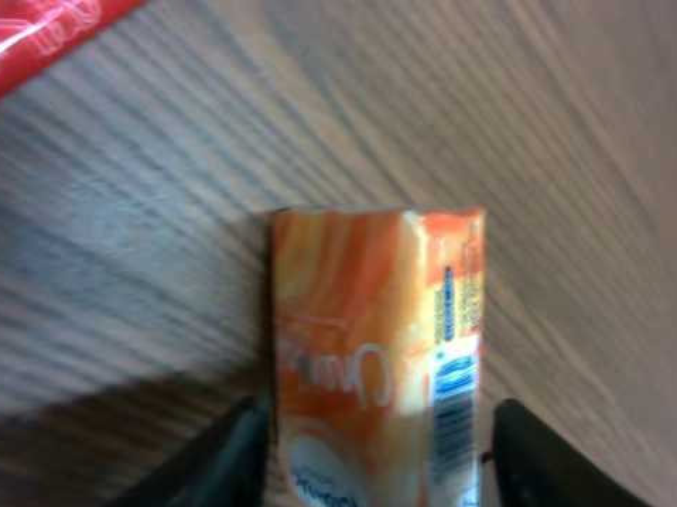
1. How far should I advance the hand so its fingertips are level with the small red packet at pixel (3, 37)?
Roughly 0.012 meters ahead of the tips.
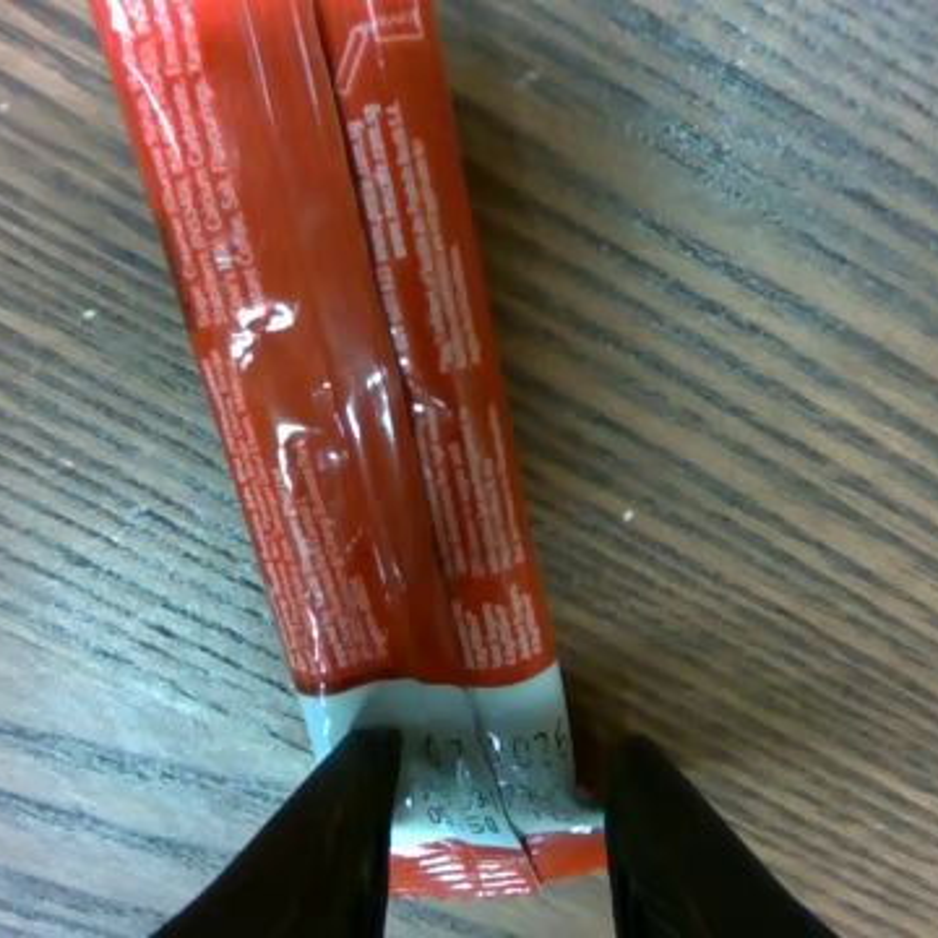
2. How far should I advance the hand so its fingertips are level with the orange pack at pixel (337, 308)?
Roughly 0.007 meters ahead of the tips.
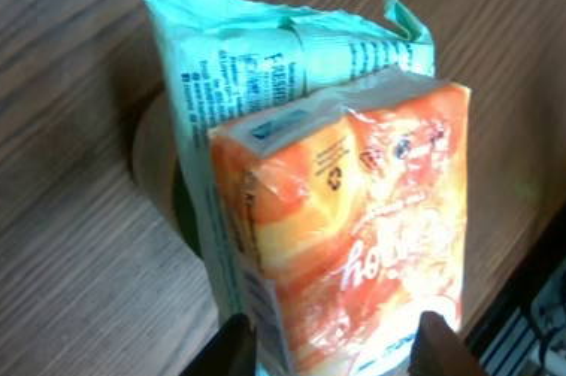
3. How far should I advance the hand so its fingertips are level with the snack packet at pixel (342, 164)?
Roughly 0.015 meters ahead of the tips.
